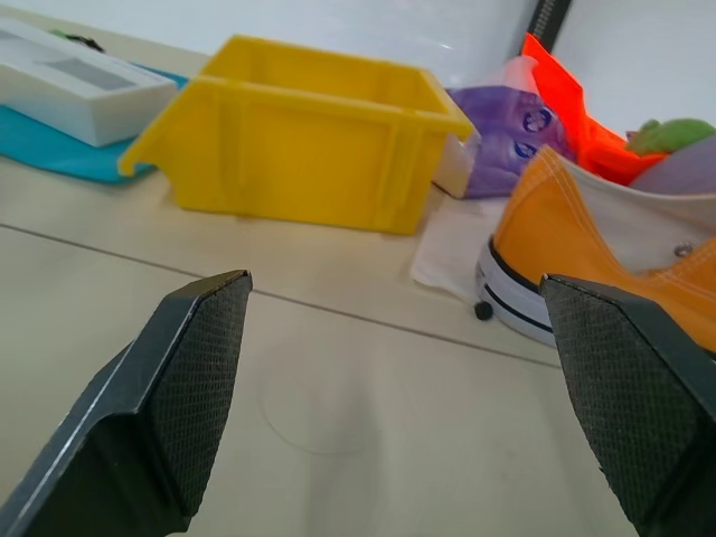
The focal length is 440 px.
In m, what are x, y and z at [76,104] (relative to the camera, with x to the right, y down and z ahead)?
(-0.190, -0.113, 0.302)

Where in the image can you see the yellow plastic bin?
[297,134]

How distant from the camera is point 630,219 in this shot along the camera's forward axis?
0.244 meters

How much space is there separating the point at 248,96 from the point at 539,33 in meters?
0.586

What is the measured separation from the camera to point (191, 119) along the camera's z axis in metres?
0.227

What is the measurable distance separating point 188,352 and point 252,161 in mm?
195

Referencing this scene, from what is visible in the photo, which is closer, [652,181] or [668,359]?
[668,359]

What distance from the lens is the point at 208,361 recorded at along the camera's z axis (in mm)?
75

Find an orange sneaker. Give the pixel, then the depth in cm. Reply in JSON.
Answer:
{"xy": [610, 263], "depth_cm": 22.4}

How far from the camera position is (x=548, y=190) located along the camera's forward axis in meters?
0.224

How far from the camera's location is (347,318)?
0.733ft

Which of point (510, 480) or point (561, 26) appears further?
point (561, 26)

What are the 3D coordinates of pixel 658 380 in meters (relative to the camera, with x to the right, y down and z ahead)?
(0.045, 0.016, 0.063)

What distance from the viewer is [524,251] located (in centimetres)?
22.9

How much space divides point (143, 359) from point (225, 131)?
194 mm

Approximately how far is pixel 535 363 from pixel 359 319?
0.297 ft

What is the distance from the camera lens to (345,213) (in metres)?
0.280

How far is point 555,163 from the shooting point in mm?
220

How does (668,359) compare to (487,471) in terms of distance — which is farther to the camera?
(487,471)
